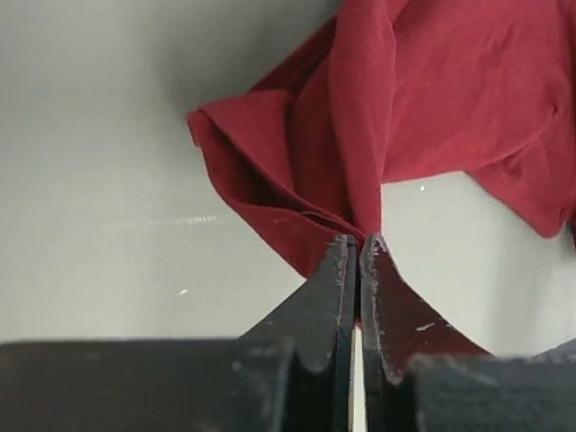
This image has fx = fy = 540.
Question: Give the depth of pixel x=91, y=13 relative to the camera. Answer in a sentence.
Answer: From the lens, pixel x=91, y=13 is about 25.5 centimetres away.

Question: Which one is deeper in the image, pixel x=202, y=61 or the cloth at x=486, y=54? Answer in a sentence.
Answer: In terms of distance to the camera, between the cloth at x=486, y=54 and pixel x=202, y=61 the larger belongs to the cloth at x=486, y=54.

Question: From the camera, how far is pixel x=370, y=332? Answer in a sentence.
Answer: The estimated depth of pixel x=370, y=332 from the camera is 8.2 centimetres.

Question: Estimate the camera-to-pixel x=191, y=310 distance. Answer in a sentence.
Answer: From the viewpoint of this photo, pixel x=191, y=310 is 32.0 centimetres away.

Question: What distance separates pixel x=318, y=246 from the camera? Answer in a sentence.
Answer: Seen from the camera, pixel x=318, y=246 lies at a depth of 16.8 centimetres.

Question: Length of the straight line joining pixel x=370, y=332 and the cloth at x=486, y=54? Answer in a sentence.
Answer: The estimated distance from the cloth at x=486, y=54 to pixel x=370, y=332 is 37.2 centimetres.

